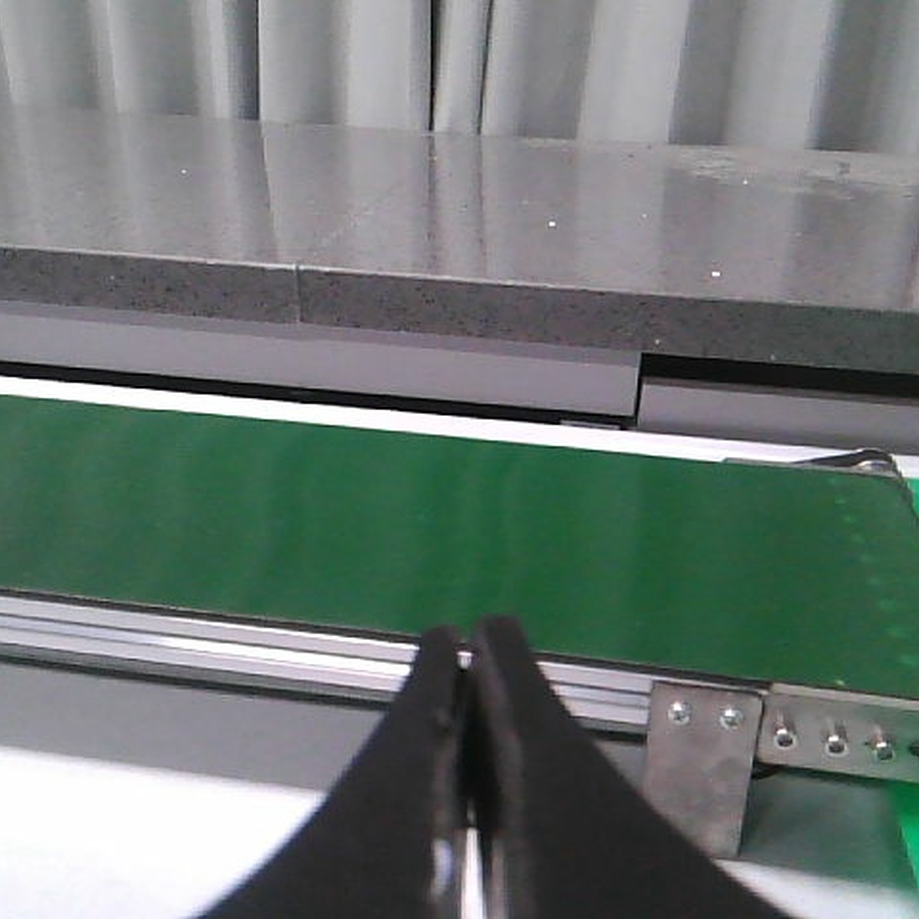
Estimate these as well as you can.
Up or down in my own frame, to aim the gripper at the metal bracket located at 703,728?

down

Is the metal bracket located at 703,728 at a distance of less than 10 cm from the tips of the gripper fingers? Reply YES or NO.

NO

